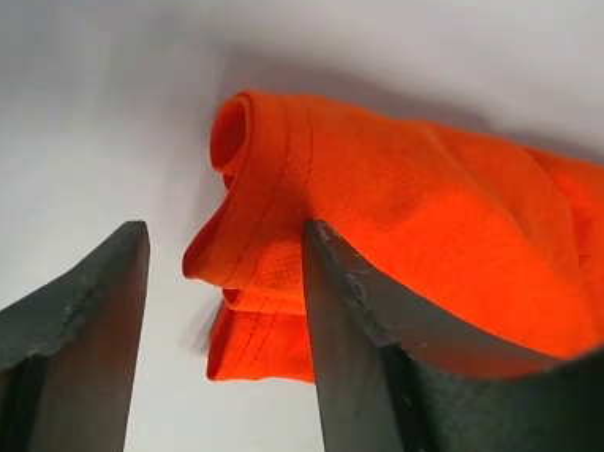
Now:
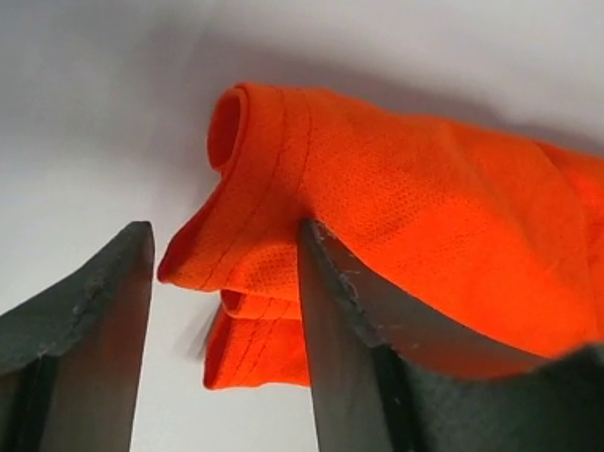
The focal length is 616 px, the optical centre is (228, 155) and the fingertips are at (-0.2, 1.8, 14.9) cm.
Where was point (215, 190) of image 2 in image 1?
[227, 193]
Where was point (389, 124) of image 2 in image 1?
[386, 129]
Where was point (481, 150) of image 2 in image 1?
[476, 156]
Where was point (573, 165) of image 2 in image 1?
[560, 168]
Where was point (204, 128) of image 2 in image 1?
[206, 130]
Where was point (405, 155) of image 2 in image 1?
[402, 159]
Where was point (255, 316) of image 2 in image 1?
[254, 310]
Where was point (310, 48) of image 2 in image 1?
[306, 53]
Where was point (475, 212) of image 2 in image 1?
[470, 214]
